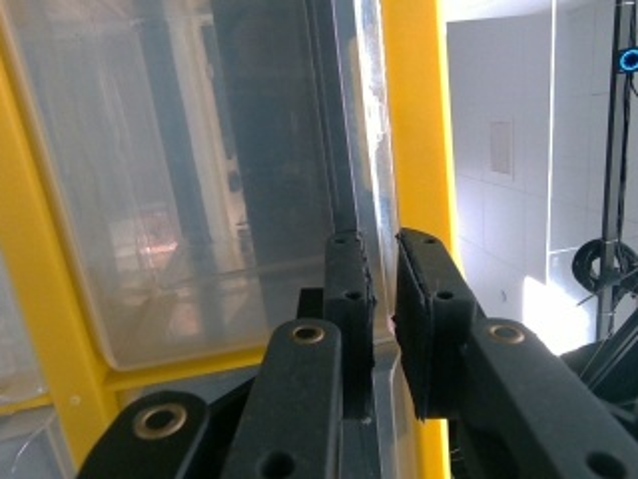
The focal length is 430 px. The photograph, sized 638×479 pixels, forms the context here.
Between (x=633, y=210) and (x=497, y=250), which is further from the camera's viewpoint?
(x=497, y=250)

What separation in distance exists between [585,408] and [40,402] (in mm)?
104

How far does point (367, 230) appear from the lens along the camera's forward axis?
0.10 m

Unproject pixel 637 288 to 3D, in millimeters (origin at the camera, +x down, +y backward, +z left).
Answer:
(172, -1448, -1117)

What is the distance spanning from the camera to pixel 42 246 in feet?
0.29

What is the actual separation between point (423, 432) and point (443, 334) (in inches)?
1.69

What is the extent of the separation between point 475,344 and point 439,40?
59mm

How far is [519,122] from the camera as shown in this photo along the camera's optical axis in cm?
218.7

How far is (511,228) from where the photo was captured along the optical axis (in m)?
2.45

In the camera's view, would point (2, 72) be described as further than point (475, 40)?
No

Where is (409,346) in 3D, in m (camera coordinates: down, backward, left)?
(0.022, -0.087, -0.019)

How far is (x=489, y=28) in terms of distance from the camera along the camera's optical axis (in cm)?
217.8

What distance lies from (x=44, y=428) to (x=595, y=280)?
1963 mm

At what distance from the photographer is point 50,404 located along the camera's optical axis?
3.82 inches

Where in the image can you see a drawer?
(170, 180)

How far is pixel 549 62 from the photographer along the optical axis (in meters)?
1.92

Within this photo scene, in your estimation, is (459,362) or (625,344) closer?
(459,362)

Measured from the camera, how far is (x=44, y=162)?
3.63 inches
